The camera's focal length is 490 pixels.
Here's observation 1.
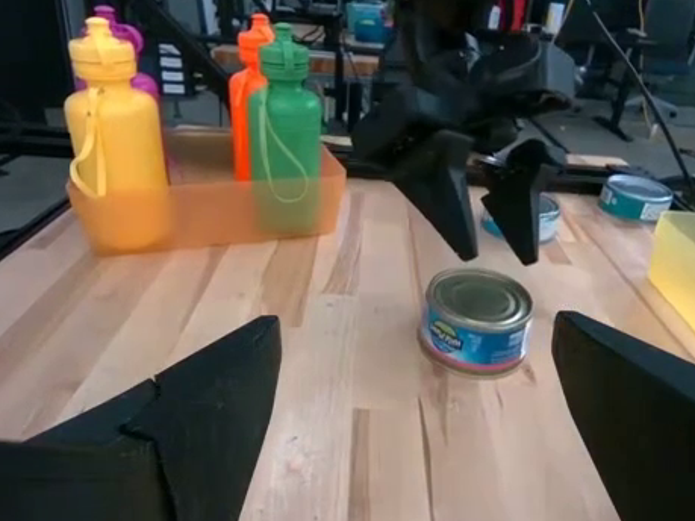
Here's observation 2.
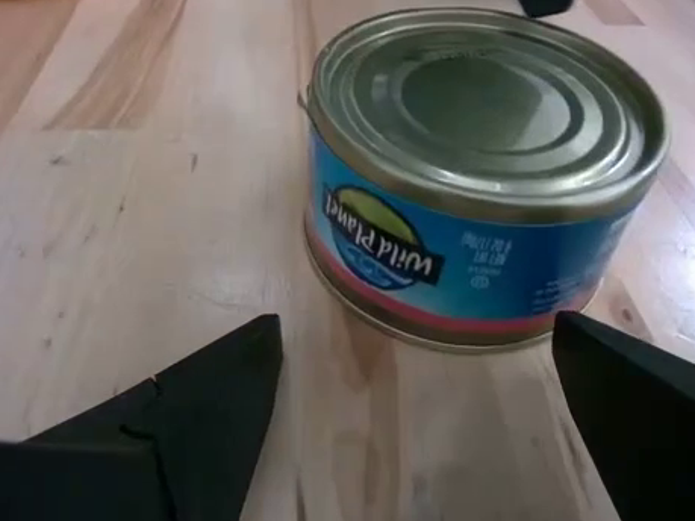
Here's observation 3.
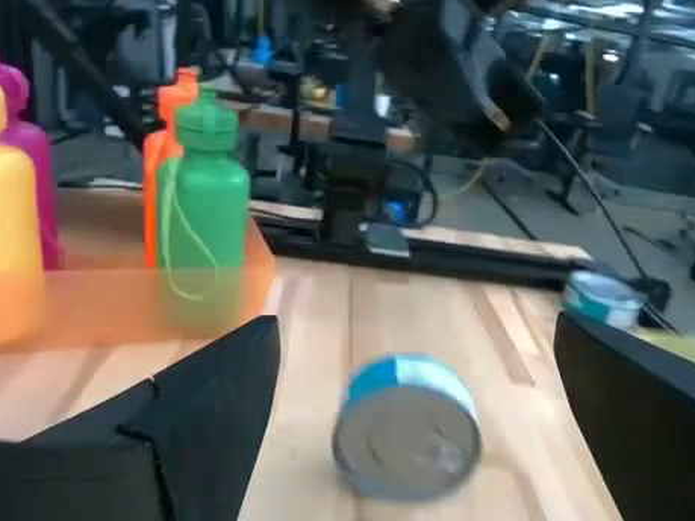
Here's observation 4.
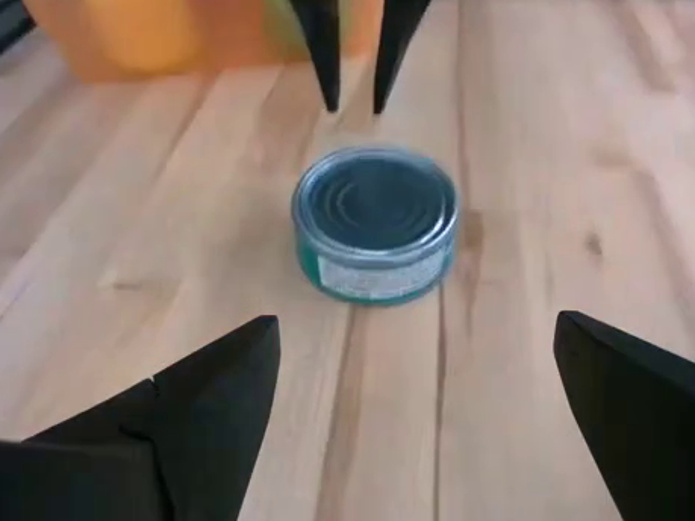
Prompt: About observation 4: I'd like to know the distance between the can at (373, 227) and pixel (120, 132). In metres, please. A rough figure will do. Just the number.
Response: 0.21

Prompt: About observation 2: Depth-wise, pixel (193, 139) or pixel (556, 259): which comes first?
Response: pixel (556, 259)

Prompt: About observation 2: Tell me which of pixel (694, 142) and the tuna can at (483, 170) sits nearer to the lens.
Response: tuna can at (483, 170)

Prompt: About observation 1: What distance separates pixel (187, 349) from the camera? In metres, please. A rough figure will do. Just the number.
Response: 0.37

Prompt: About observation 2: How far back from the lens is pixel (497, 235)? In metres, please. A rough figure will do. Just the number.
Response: 0.09

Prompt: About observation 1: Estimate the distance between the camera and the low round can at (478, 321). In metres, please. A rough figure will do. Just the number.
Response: 0.34

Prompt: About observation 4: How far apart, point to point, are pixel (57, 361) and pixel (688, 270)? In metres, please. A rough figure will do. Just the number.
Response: 0.32

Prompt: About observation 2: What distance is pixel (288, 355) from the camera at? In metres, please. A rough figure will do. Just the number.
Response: 0.11

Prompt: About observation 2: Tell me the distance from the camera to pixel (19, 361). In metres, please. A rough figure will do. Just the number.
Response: 0.11

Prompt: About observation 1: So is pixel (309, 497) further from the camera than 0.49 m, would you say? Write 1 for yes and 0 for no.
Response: 0

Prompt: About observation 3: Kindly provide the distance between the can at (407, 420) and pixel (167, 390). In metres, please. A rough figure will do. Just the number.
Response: 0.20

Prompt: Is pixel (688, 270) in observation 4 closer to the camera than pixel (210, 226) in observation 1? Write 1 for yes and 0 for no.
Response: 1

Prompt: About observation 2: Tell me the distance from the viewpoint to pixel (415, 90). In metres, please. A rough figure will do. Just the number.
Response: 0.11

